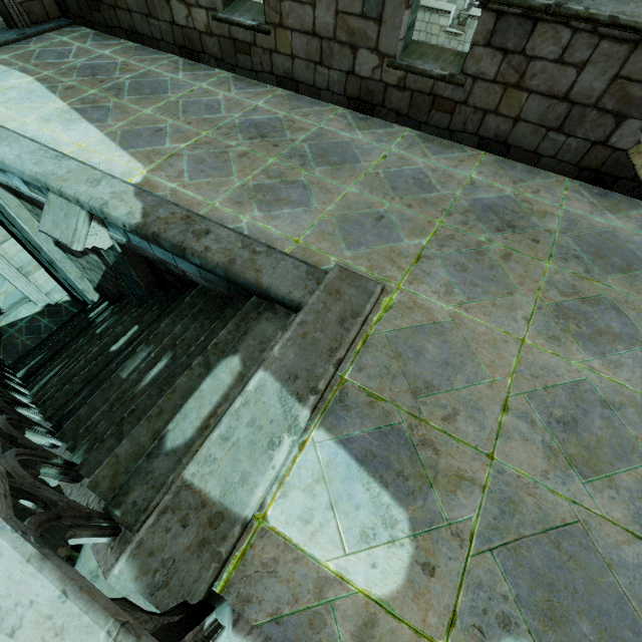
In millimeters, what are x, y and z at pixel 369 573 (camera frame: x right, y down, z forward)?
(309, 1603, 2039)

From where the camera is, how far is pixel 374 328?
3.04 m

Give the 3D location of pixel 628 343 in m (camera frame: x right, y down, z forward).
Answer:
(2.96, 0.22, 3.09)

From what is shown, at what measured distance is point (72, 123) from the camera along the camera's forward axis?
476 cm

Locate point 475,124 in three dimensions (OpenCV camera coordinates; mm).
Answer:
(2258, -2857, 4676)

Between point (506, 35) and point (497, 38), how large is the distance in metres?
0.10

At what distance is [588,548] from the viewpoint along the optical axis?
7.11 ft

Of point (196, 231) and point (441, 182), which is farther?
point (441, 182)

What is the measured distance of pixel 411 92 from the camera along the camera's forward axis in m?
4.78

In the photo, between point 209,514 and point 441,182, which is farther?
point 441,182

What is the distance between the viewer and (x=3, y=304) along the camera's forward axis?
1034 cm

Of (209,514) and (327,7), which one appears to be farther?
(327,7)

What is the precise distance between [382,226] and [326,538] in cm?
317

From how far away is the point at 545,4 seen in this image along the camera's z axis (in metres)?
3.52

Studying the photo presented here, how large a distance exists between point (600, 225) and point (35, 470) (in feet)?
20.5

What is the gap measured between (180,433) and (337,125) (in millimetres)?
4931

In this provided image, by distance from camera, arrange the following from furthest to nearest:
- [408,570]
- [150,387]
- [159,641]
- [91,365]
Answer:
[91,365] > [150,387] > [408,570] > [159,641]

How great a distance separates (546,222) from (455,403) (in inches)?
114

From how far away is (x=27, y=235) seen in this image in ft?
22.1

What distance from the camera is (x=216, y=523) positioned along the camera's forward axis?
2.06m

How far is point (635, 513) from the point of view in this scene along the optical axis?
2.29 meters

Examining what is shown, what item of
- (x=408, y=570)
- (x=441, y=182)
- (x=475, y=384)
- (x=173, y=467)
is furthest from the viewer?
(x=441, y=182)

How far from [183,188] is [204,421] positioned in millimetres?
3006
